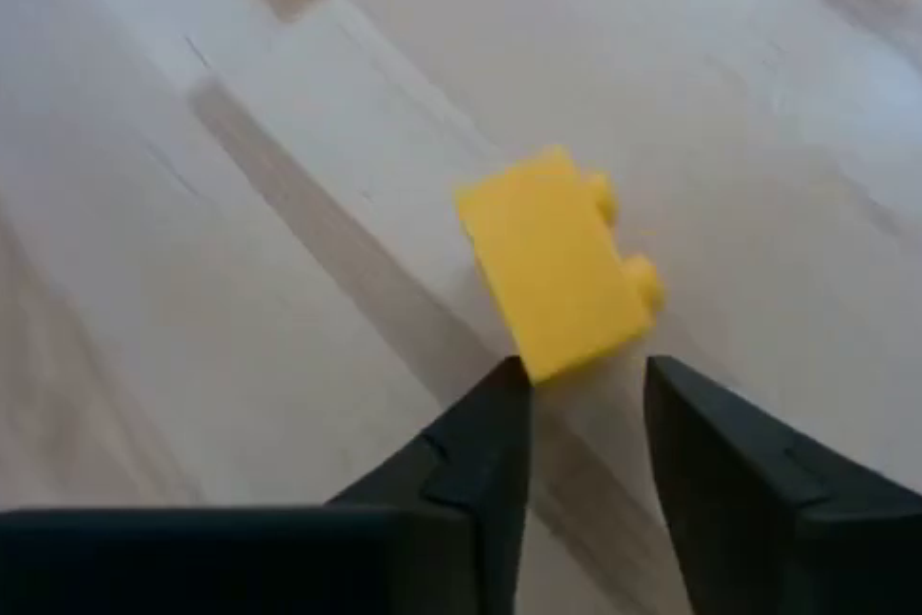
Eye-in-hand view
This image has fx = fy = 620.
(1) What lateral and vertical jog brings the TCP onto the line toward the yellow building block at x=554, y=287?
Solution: Left 0.8 cm and up 2.4 cm
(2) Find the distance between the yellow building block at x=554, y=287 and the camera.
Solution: ~9.0 cm
